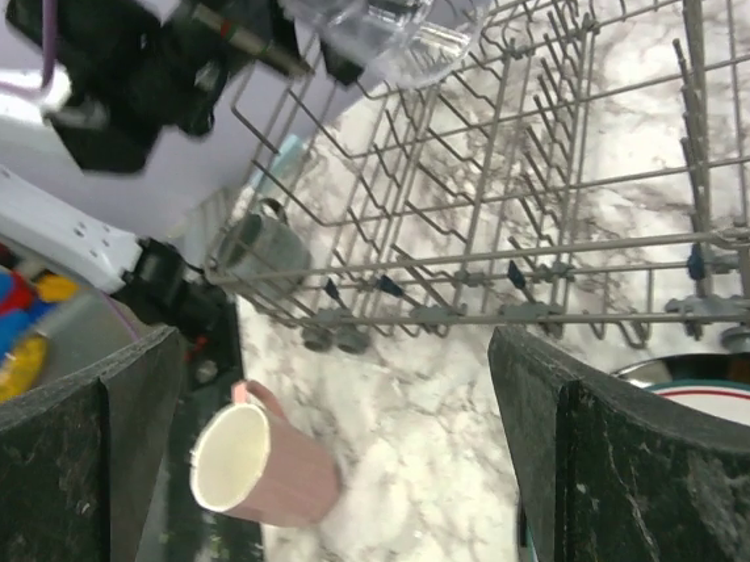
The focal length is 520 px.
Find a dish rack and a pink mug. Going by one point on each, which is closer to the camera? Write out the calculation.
Dish rack: pixel (507, 193), depth ≈ 53.6 cm
Pink mug: pixel (262, 472), depth ≈ 37.8 cm
Depths: 37.8 < 53.6
Closer to the camera: pink mug
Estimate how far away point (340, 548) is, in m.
0.43
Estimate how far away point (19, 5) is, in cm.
30.2
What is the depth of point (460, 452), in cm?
41.9
